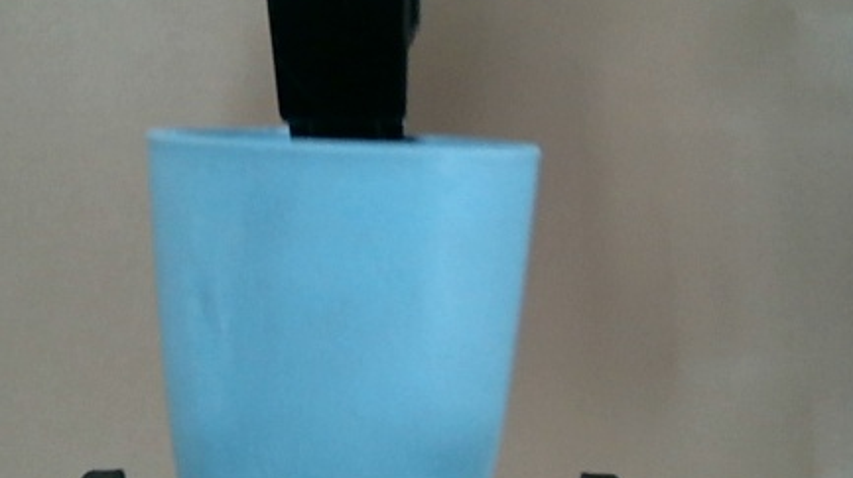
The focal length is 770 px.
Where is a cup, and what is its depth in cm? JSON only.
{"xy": [343, 276], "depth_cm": 13.9}
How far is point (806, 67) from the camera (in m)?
0.566
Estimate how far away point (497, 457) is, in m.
0.502
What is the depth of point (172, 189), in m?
0.145
